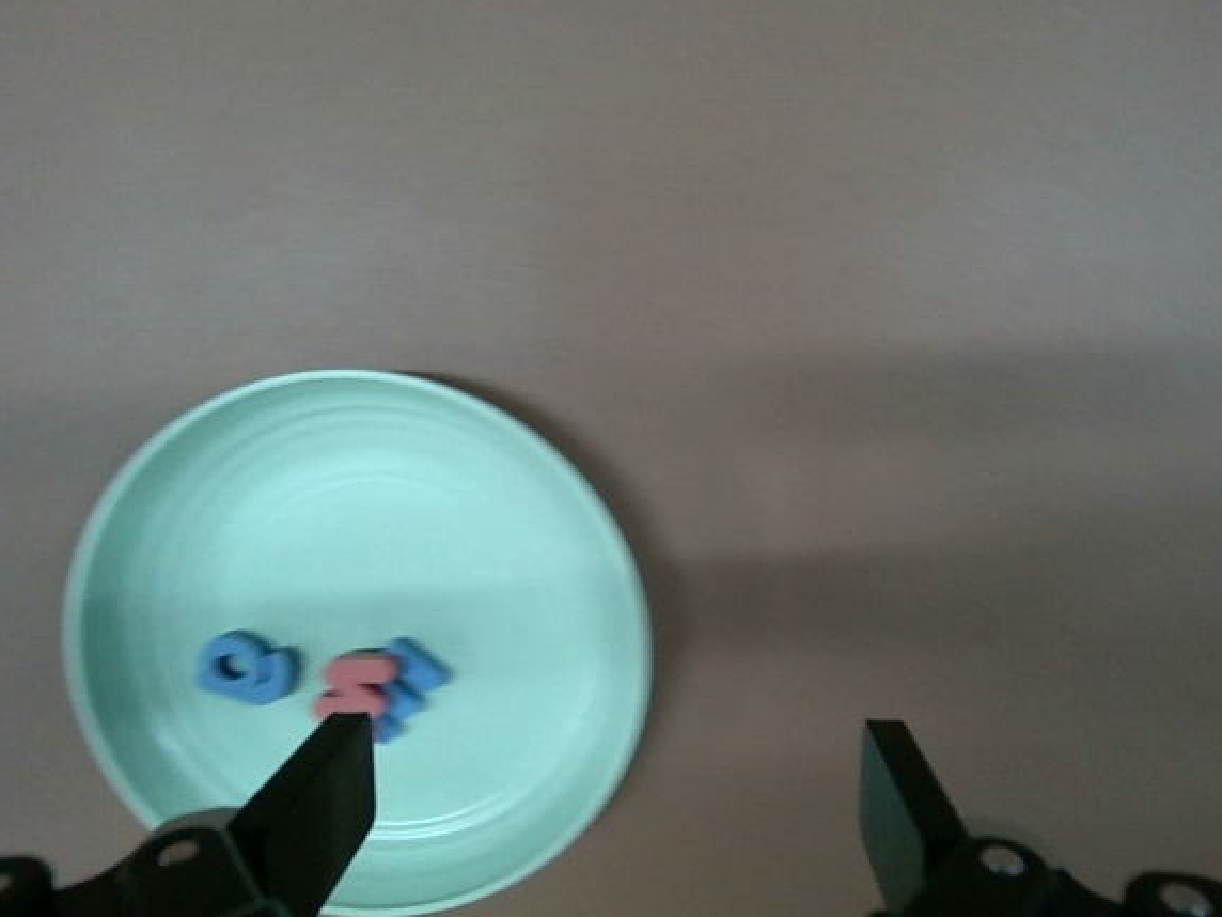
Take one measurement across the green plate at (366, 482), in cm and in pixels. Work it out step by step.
True size ≈ 20.1 cm
Edge pixels: (97, 505), (627, 767)
Size in pixels = √((627 - 97)² + (767 - 505)²) = 591 px
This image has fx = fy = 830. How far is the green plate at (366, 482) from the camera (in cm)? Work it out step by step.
Distance = focal length × true size / size in pixels = 830 × 20.1 / 591 = 28.2 cm
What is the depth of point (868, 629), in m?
0.32
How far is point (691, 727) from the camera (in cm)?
32.1
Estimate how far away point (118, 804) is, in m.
0.32
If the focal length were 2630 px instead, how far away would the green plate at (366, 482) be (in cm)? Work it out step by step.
Distance = focal length × true size / size in pixels = 2630 × 20.1 / 591 = 89.4 cm
